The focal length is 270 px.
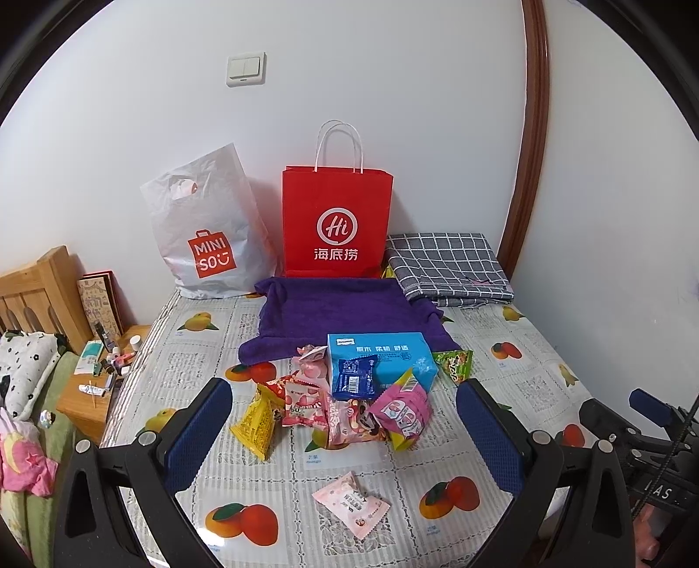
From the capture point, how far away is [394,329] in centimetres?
52.2

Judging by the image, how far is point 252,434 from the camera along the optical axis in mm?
288

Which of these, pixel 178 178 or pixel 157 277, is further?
pixel 157 277

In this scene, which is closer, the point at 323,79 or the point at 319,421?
the point at 319,421

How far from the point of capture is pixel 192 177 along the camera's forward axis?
0.382 meters

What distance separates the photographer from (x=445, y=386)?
0.412m

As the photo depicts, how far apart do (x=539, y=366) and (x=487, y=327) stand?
6.16 inches

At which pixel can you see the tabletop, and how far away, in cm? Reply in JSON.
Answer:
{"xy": [516, 349], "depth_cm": 49.1}

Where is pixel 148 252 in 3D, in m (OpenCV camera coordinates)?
(-0.556, -0.145, 0.608)

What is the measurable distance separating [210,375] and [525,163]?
3.174ft

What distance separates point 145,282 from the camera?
2.141ft

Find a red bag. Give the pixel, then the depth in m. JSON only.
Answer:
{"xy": [336, 223], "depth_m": 0.548}

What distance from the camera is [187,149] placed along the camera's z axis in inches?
19.12

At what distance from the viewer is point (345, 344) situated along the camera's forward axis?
15.62 inches

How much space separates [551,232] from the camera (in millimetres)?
596

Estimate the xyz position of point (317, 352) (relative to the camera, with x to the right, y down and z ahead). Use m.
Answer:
(-0.039, 0.071, 0.385)

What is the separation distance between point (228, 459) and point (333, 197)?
1.616ft

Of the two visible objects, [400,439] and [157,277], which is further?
[157,277]

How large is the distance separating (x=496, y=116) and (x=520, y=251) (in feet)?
1.446
